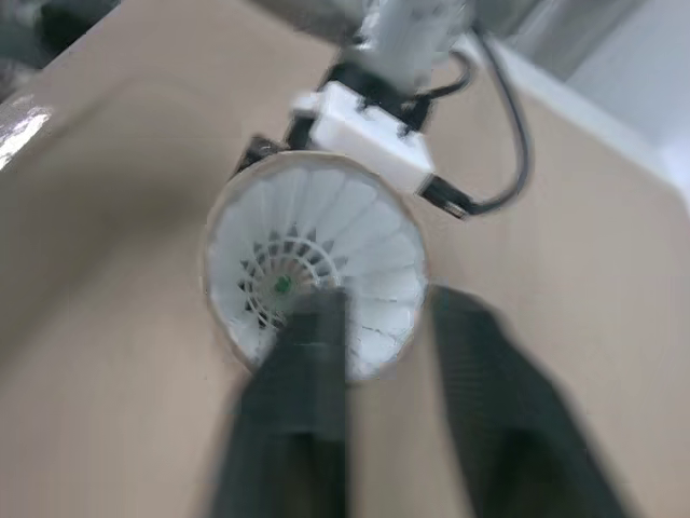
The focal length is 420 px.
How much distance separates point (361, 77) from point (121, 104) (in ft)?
0.57

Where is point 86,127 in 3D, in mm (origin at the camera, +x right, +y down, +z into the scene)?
(-162, -83, 260)

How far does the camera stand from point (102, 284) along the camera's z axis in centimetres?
21.7

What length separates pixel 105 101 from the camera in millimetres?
276

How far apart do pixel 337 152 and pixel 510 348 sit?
11.7cm

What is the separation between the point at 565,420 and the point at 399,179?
12.5cm

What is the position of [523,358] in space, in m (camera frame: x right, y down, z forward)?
(0.030, 0.016, 0.071)

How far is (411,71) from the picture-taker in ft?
0.70

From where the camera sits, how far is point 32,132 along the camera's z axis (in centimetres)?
24.3

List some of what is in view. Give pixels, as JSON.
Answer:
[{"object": "shuttlecock", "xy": [313, 253]}]

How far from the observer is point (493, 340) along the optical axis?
2.86 inches

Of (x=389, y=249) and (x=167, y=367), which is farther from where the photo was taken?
(x=167, y=367)

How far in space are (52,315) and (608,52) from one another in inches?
41.82

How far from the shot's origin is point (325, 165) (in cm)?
13.8

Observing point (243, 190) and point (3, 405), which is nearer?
point (243, 190)

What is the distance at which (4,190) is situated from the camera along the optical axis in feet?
0.72

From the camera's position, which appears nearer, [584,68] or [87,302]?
[87,302]

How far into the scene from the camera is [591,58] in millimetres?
900
